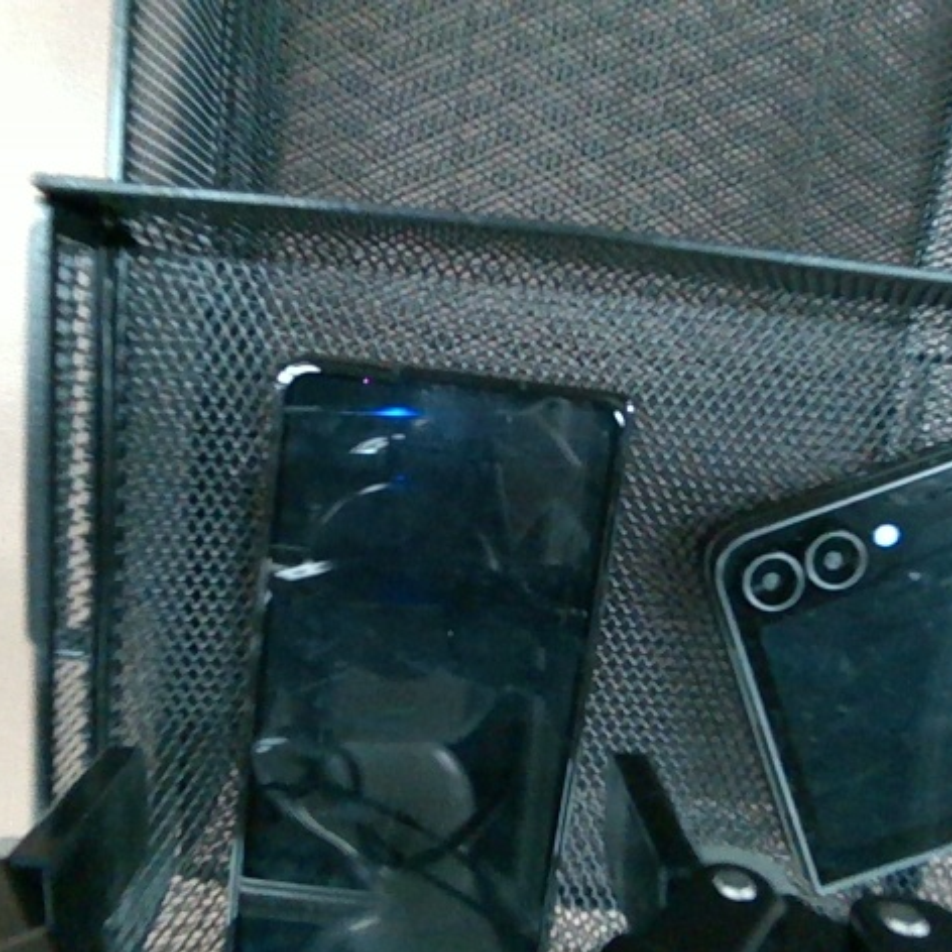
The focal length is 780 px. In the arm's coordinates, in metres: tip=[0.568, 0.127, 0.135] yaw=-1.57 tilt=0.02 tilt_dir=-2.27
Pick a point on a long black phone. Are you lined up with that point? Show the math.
Long black phone: at (430, 686)
Going straight down, the gripper lands at: (383, 767)
Gap right in the image ≈ 0.010 m
Gap up in the image ≈ 0.018 m
Image right, in the arm's axes = (cos(yaw), sin(yaw)) = (cos(-1.57), sin(-1.57)) = (0.001, -1.000)
Image up, in the arm's axes = (-sin(yaw), cos(yaw)) = (1.000, 0.001)
Move = gap right × image right + gap up × image up = 0.010 × (0.001, -1.000) + 0.018 × (1.000, 0.001) = (0.018, -0.010) m
Target = tip + move = (0.568, 0.127) + (0.018, -0.010) = (0.586, 0.117) m
Distance to move = √(0.018² + (-0.010)²) = 0.021 m
Lined up (within 0.02 m)? 0.021 ≥ 0.02, so no
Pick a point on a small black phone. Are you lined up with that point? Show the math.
Small black phone: at (924, 658)
Going straight down, the gripper lands at: (383, 767)
Gap right in the image ≈ 0.111 m
Gap up in the image ≈ 0.024 m
Image right, in the arm's axes = (cos(yaw), sin(yaw)) = (cos(-1.57), sin(-1.57)) = (0.001, -1.000)
Image up, in the arm's axes = (-sin(yaw), cos(yaw)) = (1.000, 0.001)
Move = gap right × image right + gap up × image up = 0.111 × (0.001, -1.000) + 0.024 × (1.000, 0.001) = (0.024, -0.111) m
Target = tip + move = (0.568, 0.127) + (0.024, -0.111) = (0.592, 0.016) m
Distance to move = √(0.024² + (-0.111)²) = 0.114 m
Lined up (within 0.02 m)? 0.114 ≥ 0.02, so no
